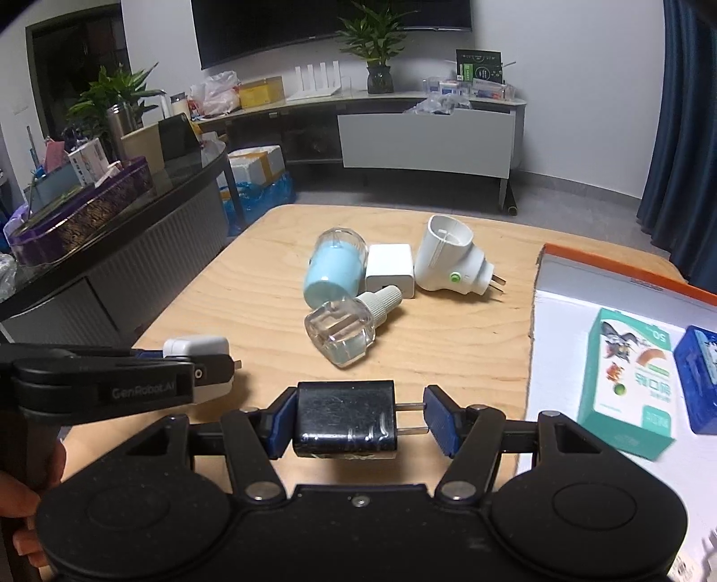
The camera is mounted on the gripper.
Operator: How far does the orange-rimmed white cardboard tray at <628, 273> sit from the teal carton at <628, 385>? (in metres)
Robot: 0.122 m.
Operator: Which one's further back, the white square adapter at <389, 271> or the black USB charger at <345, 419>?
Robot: The white square adapter.
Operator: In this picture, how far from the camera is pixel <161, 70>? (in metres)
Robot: 1.366 m.
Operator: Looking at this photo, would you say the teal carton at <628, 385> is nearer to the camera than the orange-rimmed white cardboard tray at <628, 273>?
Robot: Yep.
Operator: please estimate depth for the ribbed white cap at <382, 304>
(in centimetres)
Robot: 24.9 cm.
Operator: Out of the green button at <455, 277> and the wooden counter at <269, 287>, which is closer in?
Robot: The green button.
